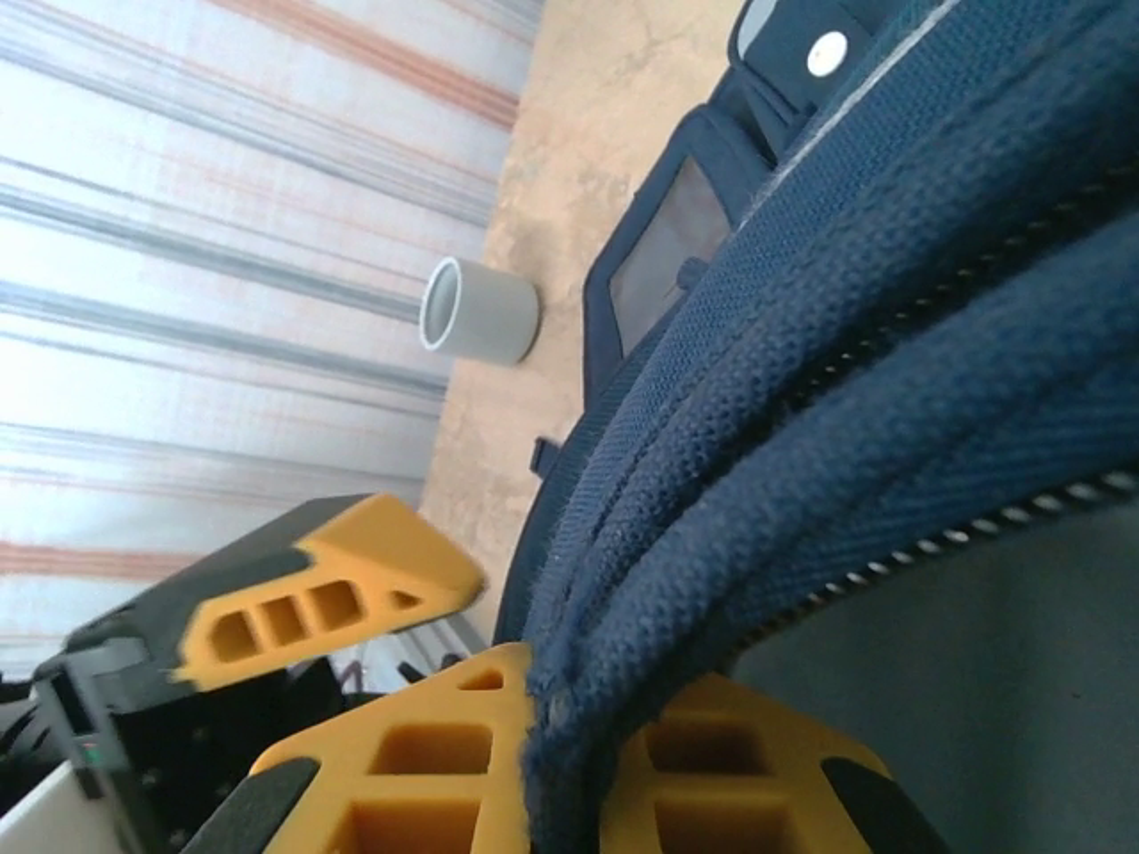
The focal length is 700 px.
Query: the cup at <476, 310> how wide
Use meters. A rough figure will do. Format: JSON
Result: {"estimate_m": 0.07}
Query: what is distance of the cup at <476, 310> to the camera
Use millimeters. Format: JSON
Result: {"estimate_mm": 523}
